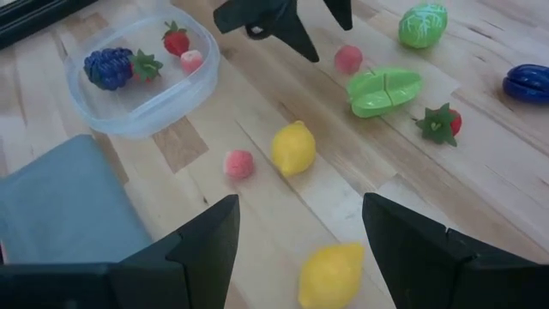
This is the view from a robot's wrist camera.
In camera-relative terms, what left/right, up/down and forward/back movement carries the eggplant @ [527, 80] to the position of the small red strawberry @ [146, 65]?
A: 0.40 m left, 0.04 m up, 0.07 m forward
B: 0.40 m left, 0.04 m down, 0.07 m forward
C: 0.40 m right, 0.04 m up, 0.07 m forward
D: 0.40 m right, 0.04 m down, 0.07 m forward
A
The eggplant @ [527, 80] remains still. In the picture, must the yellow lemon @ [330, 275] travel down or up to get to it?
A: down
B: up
B
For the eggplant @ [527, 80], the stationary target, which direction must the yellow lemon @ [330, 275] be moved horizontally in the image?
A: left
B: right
B
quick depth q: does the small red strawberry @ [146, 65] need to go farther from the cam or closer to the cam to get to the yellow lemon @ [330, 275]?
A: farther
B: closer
B
